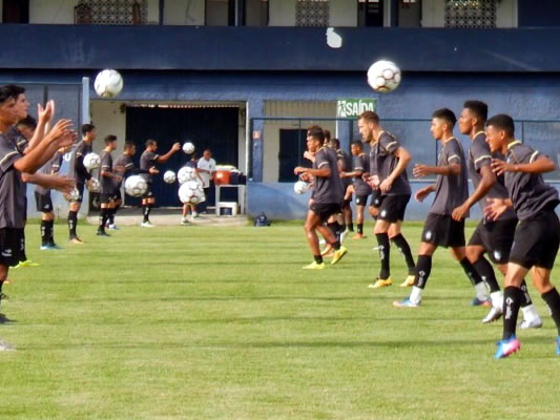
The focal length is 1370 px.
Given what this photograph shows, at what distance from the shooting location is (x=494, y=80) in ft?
132

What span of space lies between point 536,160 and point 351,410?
9.66 ft

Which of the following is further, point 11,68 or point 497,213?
point 11,68

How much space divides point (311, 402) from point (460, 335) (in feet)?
12.3

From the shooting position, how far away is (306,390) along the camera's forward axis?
9.09 m

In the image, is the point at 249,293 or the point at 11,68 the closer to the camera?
the point at 249,293

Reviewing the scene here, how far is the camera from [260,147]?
39.1 metres

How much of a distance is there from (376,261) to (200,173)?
18.2 meters

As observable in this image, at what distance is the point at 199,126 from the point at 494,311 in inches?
1230

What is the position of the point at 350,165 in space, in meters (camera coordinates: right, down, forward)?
(1.58, -1.00, 30.72)

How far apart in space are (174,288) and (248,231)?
50.7ft

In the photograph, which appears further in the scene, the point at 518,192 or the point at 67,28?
the point at 67,28

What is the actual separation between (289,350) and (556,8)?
3299 centimetres

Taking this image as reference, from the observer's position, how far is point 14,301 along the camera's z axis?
14852 mm

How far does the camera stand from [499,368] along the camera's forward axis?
10.1 m

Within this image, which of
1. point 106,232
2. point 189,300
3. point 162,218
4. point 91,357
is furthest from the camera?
point 162,218

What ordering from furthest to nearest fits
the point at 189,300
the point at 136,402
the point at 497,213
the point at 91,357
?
the point at 189,300, the point at 497,213, the point at 91,357, the point at 136,402

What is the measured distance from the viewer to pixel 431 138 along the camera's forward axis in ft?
125

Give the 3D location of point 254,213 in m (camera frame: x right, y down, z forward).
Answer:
(-0.69, 0.10, 37.25)

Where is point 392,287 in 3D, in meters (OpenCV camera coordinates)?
(1.39, 0.95, 16.87)

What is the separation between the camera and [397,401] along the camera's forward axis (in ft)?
28.5

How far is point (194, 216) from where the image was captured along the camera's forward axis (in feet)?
121

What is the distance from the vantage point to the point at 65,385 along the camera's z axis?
30.3 feet
